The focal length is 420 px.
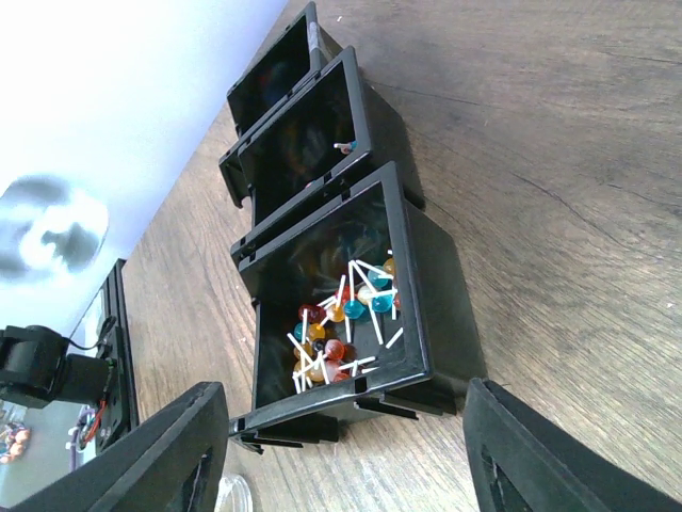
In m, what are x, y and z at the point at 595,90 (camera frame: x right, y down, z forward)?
(0.153, -0.099, 0.246)

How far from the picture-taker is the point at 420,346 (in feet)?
0.560

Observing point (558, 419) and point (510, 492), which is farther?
point (558, 419)

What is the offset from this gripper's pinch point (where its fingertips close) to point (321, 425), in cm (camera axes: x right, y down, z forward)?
(-1.3, 7.3, 16.9)

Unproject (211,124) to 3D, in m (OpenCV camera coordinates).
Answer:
(-0.223, -0.230, 0.724)

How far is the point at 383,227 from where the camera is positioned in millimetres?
264

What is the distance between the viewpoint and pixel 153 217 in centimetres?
76.2

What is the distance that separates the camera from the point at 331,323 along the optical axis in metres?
0.323

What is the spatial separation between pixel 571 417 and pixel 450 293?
8.1 cm

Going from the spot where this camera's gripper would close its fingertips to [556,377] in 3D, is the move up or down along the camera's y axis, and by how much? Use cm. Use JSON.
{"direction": "down", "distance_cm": 2.5}

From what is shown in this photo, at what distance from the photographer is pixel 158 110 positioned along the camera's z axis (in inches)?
28.64

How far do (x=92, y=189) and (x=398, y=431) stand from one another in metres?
0.722

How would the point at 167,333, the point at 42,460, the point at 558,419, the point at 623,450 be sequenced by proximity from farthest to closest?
the point at 42,460 > the point at 167,333 > the point at 558,419 > the point at 623,450

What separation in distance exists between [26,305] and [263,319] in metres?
0.723

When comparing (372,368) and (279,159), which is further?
(279,159)

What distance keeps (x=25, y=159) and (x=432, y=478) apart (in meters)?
0.777

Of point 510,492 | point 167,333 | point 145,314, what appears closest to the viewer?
point 510,492

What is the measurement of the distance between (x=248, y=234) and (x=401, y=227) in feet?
0.471

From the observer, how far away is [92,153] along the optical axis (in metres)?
0.715

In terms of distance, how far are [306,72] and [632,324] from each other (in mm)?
385

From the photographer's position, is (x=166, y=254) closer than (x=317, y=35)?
No

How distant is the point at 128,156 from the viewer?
2.432 ft

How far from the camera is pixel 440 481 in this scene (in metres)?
0.224

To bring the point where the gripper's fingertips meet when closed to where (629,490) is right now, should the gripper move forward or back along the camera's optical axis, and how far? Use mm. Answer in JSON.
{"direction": "back", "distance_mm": 44}

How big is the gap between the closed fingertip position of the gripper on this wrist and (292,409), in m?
0.124

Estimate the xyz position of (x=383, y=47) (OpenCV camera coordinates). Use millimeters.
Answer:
(46, -217, 430)

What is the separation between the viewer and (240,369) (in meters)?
0.393
